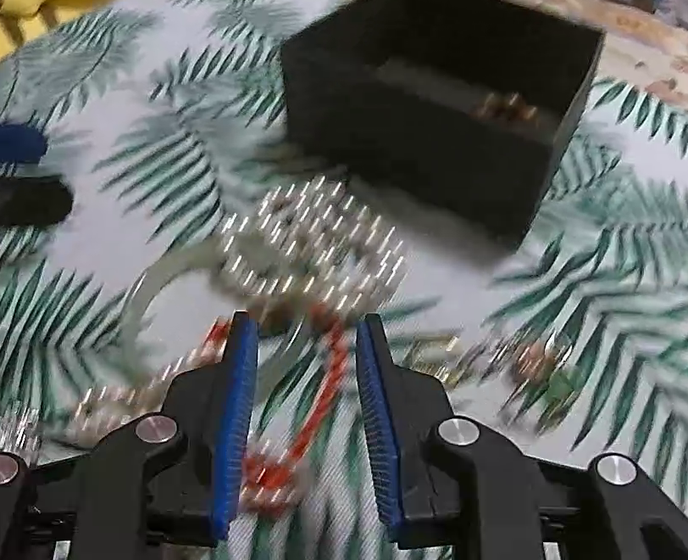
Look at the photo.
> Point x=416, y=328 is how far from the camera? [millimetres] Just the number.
191
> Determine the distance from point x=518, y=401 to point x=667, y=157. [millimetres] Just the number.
190
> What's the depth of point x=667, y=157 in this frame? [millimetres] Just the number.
258
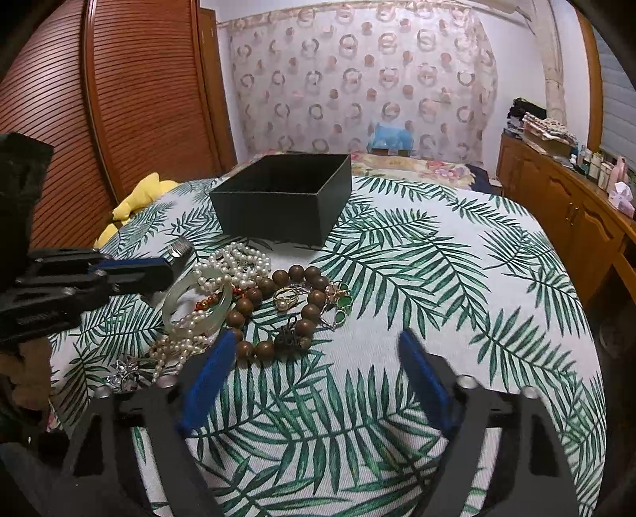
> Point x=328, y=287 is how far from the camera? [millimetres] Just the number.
189
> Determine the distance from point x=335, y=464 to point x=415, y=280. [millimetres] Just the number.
152
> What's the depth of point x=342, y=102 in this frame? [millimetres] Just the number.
1695
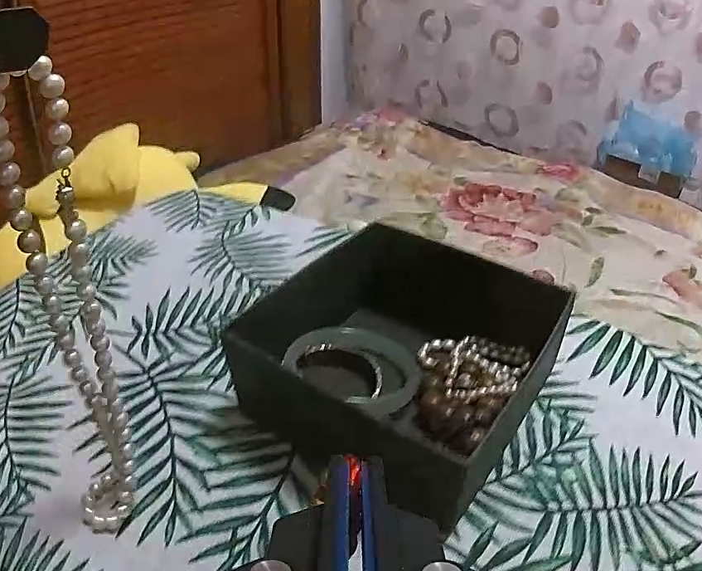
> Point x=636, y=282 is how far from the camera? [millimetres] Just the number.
871
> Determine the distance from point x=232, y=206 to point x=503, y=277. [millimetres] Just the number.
282
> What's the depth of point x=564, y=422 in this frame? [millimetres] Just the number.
248
